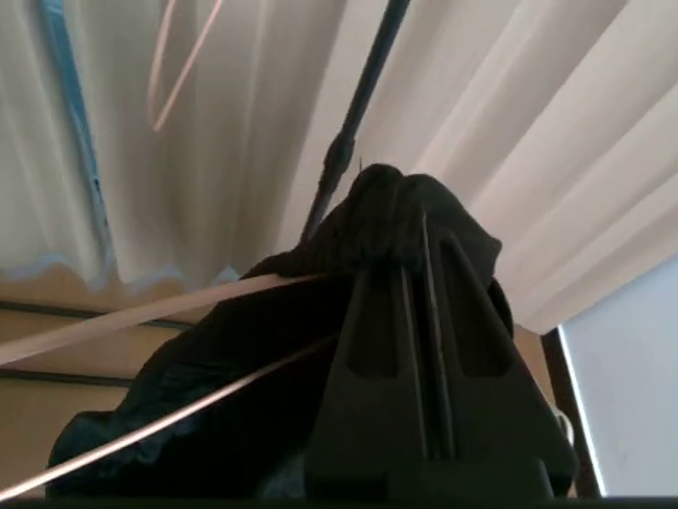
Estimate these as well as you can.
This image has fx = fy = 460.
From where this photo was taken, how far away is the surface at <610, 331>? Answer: around 1297 millimetres
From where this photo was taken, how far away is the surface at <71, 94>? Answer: around 806 millimetres
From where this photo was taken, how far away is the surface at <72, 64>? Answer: around 764 millimetres
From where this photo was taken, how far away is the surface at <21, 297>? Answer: around 1183 millimetres
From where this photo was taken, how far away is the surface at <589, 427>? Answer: around 1332 millimetres
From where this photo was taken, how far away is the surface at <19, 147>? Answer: around 911 millimetres
